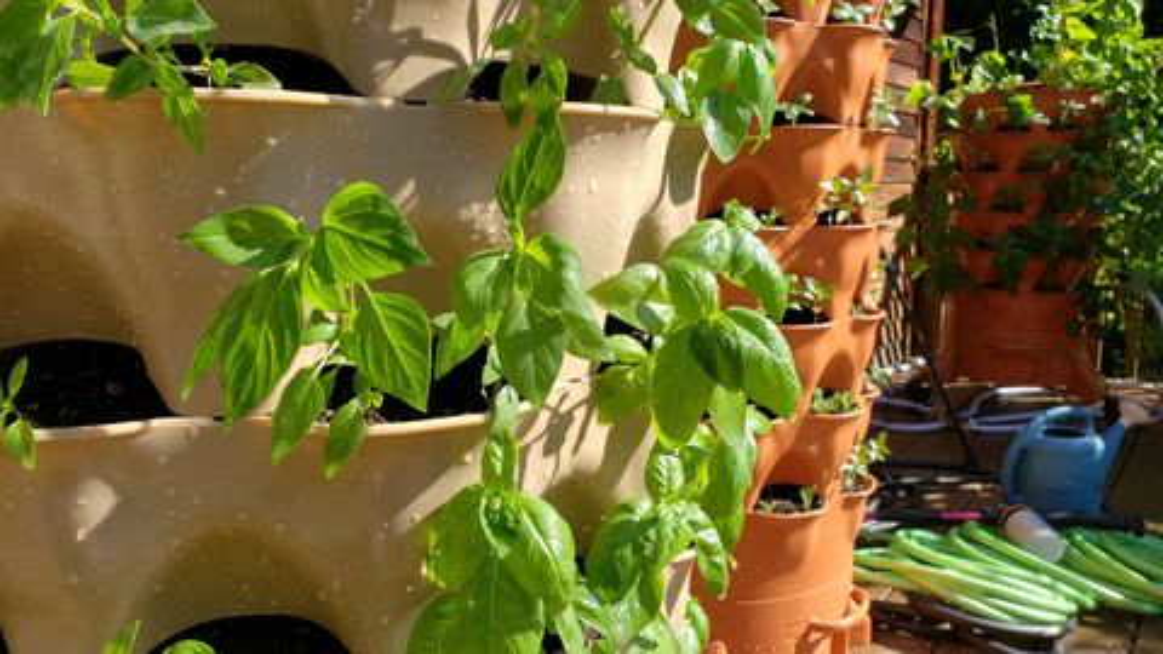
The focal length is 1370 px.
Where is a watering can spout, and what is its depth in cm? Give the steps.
Pixel: (1120, 429)
Edge pixels: (1098, 466), (1137, 403)
Span in pixels = sqrt((1137 - 1098)^2 + (466 - 403)^2) = 74 px
Real span: about 21.3 cm
Depth = focal length * real span / span in pixels = 1370 * 21.3 / 74 = 394.3 cm
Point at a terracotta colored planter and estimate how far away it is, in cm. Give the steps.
Pixel: (1018, 342)
Edge pixels: (946, 325), (1091, 359)
Span in pixels = sqrt((1091 - 946)^2 + (359 - 325)^2) = 149 px
Real span: about 49.1 cm
Depth = focal length * real span / span in pixels = 1370 * 49.1 / 149 = 451.5 cm
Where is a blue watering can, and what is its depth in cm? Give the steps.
Pixel: (1064, 459)
Edge pixels: (1006, 495), (1144, 410)
Span in pixels = sqrt((1144 - 1006)^2 + (495 - 410)^2) = 162 px
Real span: about 44.1 cm
Depth = focal length * real span / span in pixels = 1370 * 44.1 / 162 = 372.9 cm
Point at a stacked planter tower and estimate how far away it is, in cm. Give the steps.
Pixel: (999, 214)
Edge pixels: (1016, 383), (1026, 90)
Span in pixels = sqrt((1026 - 1016)^2 + (383 - 90)^2) = 293 px
Real span: about 95.5 cm
Depth = focal length * real span / span in pixels = 1370 * 95.5 / 293 = 446.5 cm
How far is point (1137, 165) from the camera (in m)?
4.342
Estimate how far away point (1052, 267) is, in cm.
435.5
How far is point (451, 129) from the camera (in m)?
1.975
